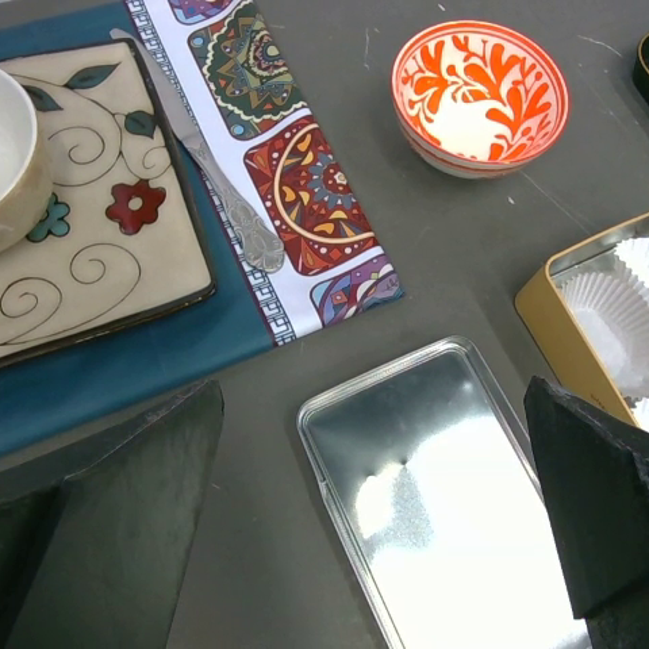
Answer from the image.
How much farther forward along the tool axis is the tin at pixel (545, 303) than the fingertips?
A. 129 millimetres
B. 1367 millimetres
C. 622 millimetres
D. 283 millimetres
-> A
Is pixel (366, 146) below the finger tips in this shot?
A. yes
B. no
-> B
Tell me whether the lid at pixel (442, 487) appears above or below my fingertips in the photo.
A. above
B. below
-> B
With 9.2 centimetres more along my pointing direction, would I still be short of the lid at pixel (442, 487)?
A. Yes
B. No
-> B
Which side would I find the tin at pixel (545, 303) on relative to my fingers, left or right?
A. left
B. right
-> B
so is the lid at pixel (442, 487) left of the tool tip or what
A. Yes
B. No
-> B
